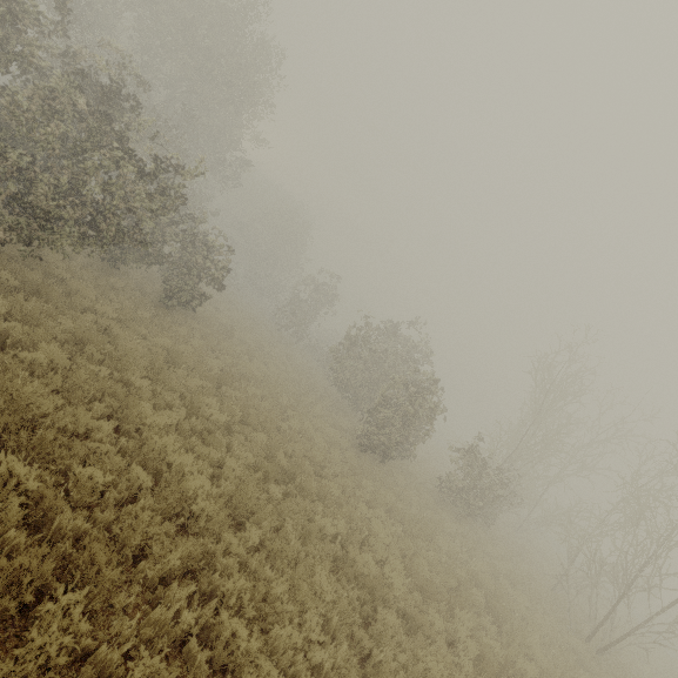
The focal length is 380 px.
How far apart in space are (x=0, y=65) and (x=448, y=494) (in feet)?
76.2

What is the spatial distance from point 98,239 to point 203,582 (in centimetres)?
1064

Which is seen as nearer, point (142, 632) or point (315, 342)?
point (142, 632)

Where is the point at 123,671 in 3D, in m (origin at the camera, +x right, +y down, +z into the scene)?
(-2.23, 3.43, 4.04)

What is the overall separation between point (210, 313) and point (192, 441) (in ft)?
50.8

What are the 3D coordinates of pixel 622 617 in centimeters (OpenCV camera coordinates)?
(1776, 1740, 2417)

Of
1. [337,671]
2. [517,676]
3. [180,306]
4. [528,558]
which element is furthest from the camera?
[528,558]

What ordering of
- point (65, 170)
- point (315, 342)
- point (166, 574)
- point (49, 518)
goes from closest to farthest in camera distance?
point (49, 518) → point (166, 574) → point (65, 170) → point (315, 342)

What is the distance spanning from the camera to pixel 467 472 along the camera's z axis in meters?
18.1

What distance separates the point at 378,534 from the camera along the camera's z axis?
10373mm

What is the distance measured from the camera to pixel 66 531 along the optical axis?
16.1 ft

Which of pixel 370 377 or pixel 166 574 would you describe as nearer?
pixel 166 574

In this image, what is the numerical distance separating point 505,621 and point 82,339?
14.6 meters

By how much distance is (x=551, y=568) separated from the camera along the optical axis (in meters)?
22.5

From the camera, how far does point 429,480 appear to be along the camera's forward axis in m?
21.5

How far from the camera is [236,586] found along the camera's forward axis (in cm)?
545

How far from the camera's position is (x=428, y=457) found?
88.8 ft

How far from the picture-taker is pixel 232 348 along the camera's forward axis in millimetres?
16973

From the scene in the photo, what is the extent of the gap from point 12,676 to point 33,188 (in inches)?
461

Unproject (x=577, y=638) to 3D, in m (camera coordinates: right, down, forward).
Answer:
(8.43, 10.55, 13.65)

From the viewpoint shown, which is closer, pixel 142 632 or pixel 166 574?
pixel 142 632

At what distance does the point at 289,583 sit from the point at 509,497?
16.9 metres

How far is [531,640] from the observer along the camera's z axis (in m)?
11.1
